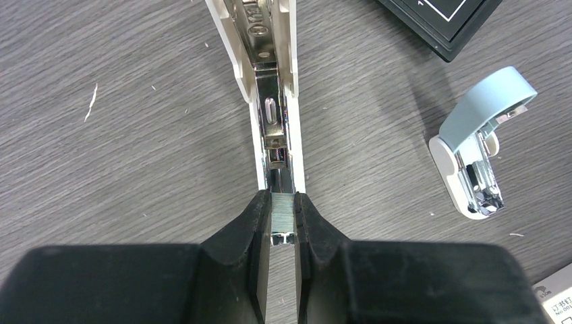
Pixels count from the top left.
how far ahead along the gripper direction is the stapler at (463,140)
Around 20 millimeters
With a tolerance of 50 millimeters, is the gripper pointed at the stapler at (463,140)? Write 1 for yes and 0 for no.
0
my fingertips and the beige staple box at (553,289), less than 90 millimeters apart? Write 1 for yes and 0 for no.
0
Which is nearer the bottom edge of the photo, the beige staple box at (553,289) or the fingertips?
The beige staple box at (553,289)
